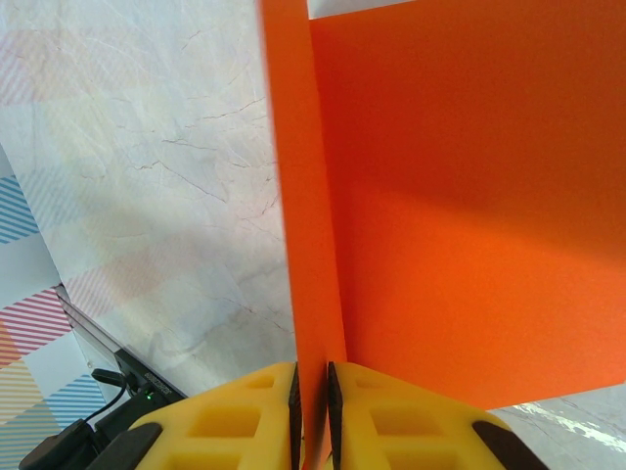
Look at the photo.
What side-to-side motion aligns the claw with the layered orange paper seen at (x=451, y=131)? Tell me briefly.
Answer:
I'd say 4 cm right.
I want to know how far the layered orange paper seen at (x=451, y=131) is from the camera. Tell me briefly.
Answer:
About 11 cm.
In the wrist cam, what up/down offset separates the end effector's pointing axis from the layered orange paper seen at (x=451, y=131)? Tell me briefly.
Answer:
5 cm up.
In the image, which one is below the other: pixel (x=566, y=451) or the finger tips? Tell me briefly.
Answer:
In the image, pixel (x=566, y=451) is below the finger tips.
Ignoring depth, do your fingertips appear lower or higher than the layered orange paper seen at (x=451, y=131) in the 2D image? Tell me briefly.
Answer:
The fingertips are lower in the 2D image.
